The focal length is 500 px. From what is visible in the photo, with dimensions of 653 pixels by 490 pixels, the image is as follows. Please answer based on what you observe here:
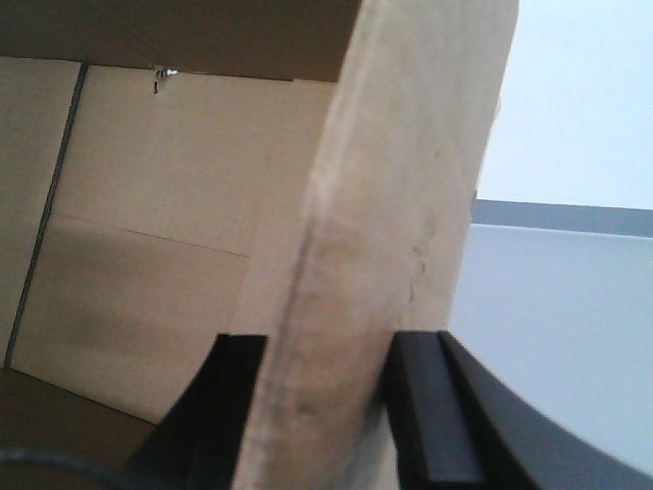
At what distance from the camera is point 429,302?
0.155m

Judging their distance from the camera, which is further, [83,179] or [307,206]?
[83,179]

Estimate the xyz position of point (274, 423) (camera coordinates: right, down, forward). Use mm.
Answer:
(-7, 28, 72)

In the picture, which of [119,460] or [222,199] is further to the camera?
[222,199]

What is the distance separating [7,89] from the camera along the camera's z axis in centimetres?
43.6

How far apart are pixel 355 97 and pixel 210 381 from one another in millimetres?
57

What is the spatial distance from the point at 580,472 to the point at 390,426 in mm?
51

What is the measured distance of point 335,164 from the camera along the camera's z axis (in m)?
0.079

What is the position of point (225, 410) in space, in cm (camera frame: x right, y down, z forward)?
(-1.7, 3.1, 8.6)

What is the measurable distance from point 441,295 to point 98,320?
311mm

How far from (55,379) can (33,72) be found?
0.864ft

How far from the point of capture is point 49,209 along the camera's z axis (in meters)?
0.431

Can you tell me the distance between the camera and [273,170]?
36.1 centimetres

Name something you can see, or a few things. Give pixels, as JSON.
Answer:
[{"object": "grey strip", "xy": [561, 216]}]

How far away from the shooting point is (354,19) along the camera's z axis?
0.906ft

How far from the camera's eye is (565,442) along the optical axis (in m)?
0.070

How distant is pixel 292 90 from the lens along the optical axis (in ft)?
1.197

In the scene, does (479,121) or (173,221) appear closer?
(479,121)
